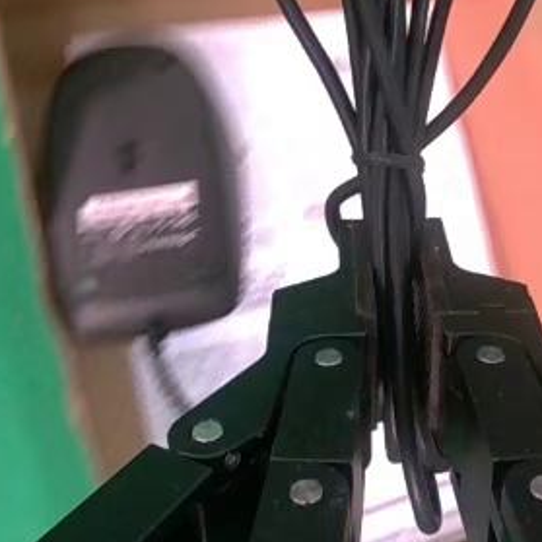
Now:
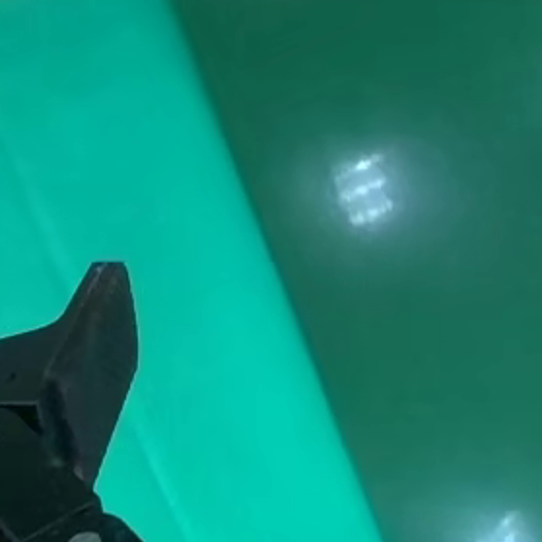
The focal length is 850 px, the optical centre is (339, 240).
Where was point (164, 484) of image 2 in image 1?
out of view
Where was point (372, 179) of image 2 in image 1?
out of view
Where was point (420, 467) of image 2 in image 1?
out of view
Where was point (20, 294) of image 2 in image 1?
out of view
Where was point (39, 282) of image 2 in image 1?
out of view
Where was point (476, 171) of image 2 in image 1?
out of view
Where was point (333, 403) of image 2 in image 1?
out of view
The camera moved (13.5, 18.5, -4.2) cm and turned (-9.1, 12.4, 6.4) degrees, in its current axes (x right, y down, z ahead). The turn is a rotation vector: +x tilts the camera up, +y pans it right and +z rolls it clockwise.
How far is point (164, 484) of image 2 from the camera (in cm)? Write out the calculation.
In image 1: out of view, so can't triangulate
Depth ≈ 41.4 cm
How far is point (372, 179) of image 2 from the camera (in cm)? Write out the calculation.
In image 1: out of view, so can't triangulate
Depth ≈ 49.7 cm
